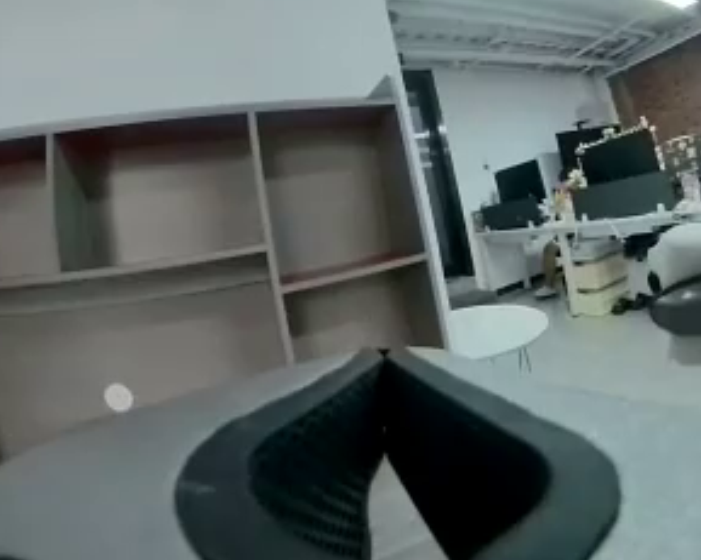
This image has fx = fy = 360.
From the lens, the surface at (x=692, y=71) is about 3.2 meters away.
From the lens, the surface at (x=221, y=30) is about 0.6 meters away.
From the lens, the surface at (x=692, y=61) is about 3.2 meters away.
From the lens, the surface at (x=568, y=163) is about 4.0 meters away.
From the lens, the surface at (x=556, y=95) is about 4.2 meters away.
From the lens, the surface at (x=646, y=168) is about 2.0 meters away.
Along the camera's viewing axis, the surface at (x=321, y=369) is 0.1 meters out.
